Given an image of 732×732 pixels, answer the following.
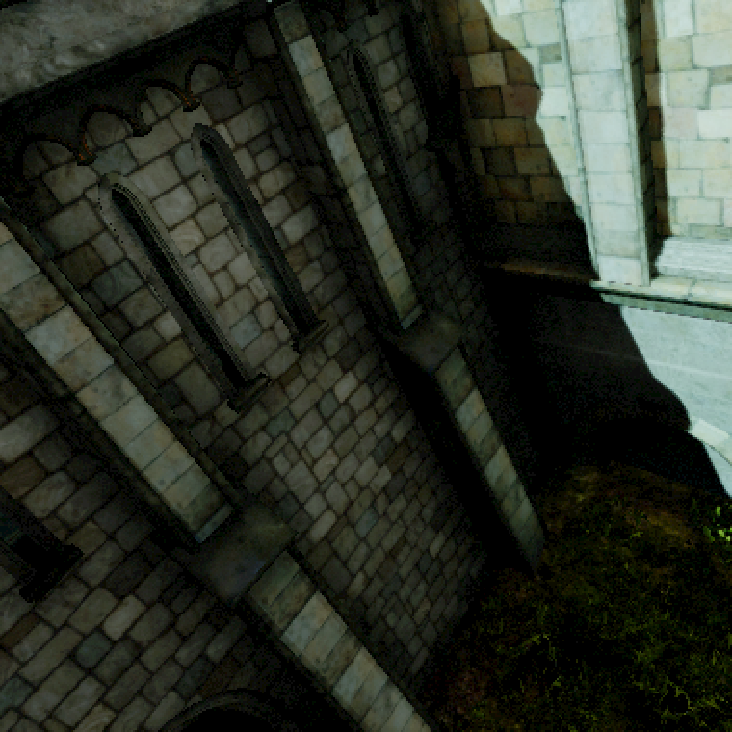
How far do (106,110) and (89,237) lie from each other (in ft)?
3.49

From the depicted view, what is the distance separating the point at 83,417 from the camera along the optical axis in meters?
5.31

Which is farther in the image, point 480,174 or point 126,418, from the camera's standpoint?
point 480,174

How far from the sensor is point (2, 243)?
15.3 ft

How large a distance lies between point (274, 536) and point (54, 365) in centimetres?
265

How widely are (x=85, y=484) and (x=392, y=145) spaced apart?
16.3ft

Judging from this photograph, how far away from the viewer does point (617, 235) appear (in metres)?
7.07

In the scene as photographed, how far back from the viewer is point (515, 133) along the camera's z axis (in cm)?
773

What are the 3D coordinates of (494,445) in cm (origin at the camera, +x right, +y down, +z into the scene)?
(190, 113, 896)

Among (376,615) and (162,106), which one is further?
(376,615)

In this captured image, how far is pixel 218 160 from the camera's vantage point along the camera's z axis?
6154 millimetres

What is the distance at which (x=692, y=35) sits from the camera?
18.2 feet

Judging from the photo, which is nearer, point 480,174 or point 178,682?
point 178,682

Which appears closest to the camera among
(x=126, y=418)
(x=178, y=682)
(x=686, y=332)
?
(x=126, y=418)

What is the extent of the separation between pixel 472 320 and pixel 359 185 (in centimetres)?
343

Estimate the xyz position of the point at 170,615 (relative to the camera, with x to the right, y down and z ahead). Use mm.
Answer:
(-1878, 2436, 6848)

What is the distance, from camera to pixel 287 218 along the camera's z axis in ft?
22.2

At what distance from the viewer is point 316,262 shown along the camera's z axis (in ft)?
23.6

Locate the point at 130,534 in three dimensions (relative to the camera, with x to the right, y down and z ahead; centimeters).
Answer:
(-215, 153, 641)

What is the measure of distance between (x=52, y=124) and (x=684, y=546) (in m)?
9.72

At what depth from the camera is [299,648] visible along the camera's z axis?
708 centimetres

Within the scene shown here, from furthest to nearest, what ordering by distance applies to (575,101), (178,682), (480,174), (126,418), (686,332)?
(480,174) > (686,332) > (178,682) > (575,101) > (126,418)

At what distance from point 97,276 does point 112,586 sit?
2897 mm
